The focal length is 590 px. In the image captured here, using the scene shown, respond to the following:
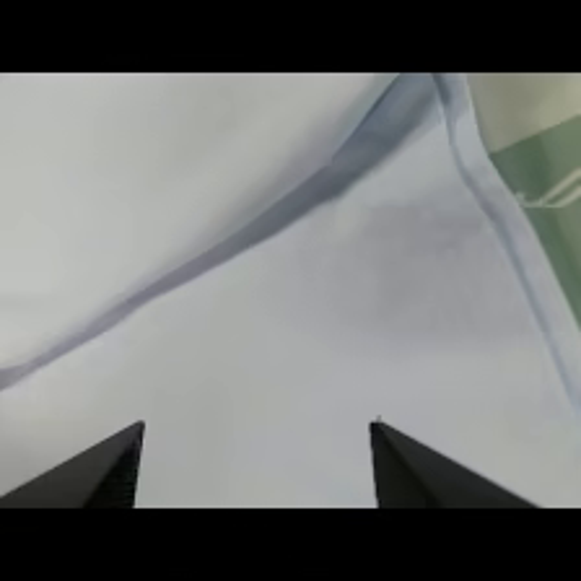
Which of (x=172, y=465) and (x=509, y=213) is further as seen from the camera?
(x=172, y=465)

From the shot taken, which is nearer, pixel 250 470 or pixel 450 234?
pixel 450 234

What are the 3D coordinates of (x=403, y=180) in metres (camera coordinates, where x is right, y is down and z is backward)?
(0.055, -0.052, -0.216)

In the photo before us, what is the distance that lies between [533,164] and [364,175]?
0.060 m

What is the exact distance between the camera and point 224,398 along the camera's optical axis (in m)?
0.307

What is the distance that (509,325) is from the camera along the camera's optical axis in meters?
0.203

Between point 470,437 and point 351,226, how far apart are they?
0.301 ft

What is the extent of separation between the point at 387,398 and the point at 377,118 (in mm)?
109

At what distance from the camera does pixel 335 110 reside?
0.228 metres

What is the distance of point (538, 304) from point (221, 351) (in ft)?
0.503

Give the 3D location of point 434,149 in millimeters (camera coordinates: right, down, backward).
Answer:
(63, -60, -206)

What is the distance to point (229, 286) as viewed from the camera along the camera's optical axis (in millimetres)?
286

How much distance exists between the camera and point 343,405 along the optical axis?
0.258 m

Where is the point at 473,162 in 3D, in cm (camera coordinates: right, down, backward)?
(7.4, -5.4, -19.8)

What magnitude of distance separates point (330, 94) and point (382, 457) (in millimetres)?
137

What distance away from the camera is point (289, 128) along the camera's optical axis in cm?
24.3

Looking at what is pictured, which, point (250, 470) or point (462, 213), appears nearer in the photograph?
point (462, 213)

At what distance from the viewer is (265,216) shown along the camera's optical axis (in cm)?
26.3

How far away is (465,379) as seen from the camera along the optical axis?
0.715 ft

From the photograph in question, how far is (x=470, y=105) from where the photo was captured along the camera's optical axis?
194mm

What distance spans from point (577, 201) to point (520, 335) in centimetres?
4.7
